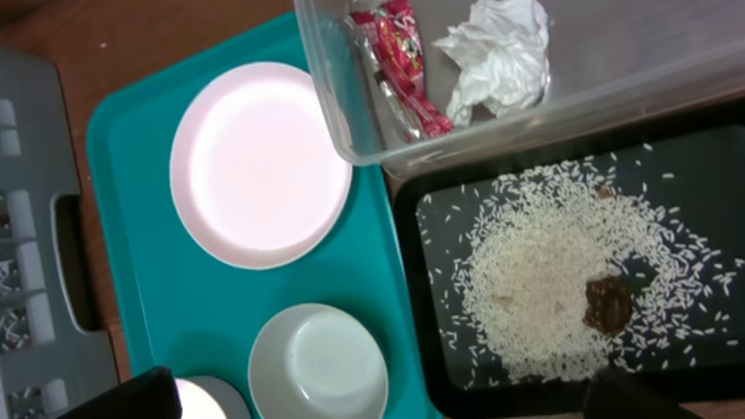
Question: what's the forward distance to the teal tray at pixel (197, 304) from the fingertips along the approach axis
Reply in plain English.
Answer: The teal tray lies ahead of the gripper tips, along the gripper axis, by 28.4 cm.

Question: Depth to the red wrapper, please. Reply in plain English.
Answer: The distance between the lens and the red wrapper is 34.8 cm.

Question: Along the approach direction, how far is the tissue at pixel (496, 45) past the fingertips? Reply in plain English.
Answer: Along where the gripper points, the separation between its tips and the tissue at pixel (496, 45) is 25.3 cm.

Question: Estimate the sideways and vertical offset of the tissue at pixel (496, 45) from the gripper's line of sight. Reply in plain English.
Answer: In the wrist camera view, aligning the jaws with the tissue at pixel (496, 45) takes a move of 7.9 cm to the right and 6.8 cm up.

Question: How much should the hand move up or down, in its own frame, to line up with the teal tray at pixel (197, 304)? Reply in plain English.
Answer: In the gripper frame, the vertical correction needed to align with the teal tray at pixel (197, 304) is 16.8 cm down.

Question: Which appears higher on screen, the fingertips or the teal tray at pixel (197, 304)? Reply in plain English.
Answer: In the camera image, the teal tray at pixel (197, 304) appears higher than the fingertips.

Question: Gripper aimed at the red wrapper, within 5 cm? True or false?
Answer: False.

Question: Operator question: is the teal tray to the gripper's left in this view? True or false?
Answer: True.

